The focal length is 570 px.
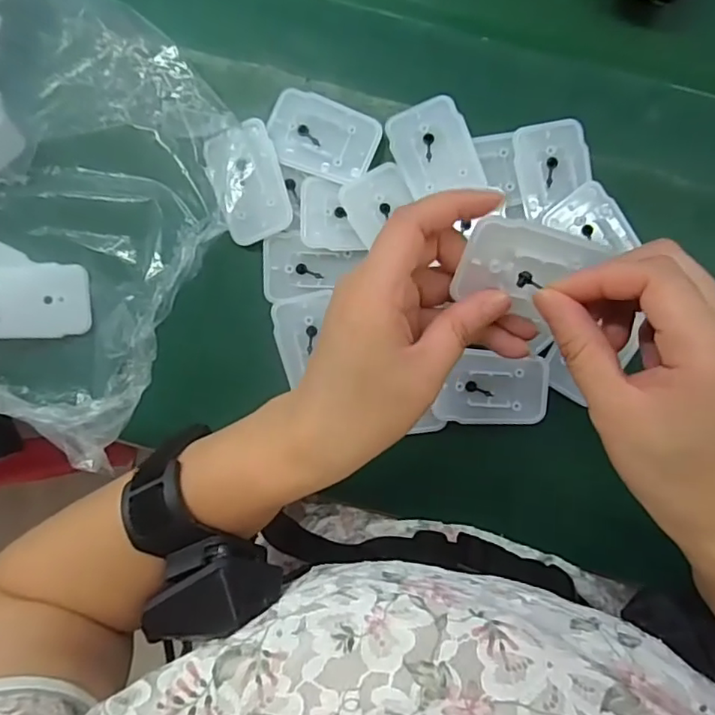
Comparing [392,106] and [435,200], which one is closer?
[435,200]

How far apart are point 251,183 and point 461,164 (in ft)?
0.412

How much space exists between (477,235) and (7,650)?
0.899ft

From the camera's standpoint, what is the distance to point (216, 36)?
1.145 ft

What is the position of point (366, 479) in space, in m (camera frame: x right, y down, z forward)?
(0.008, 0.083, 0.395)

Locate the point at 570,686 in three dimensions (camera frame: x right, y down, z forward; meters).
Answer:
(0.072, 0.109, 0.185)

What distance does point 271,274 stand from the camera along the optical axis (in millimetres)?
356

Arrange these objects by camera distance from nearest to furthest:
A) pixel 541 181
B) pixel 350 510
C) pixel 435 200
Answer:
pixel 435 200
pixel 541 181
pixel 350 510

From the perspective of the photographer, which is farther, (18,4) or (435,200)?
(18,4)

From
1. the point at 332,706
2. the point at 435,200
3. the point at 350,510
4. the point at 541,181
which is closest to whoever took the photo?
the point at 332,706

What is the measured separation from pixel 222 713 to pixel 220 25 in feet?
1.171

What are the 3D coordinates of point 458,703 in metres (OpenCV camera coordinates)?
(0.035, 0.115, 0.189)

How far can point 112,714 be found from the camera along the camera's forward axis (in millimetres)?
200

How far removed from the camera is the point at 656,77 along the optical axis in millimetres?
327

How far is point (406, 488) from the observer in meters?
0.388

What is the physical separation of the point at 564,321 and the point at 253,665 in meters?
0.172

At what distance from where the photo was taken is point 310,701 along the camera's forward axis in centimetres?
19.4

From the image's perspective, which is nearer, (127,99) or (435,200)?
(435,200)

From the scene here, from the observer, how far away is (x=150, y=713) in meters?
0.196

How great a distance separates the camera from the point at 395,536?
34.8 centimetres

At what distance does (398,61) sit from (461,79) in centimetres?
4.1

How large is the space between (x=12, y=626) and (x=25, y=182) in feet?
0.832

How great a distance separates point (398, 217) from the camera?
0.759 feet
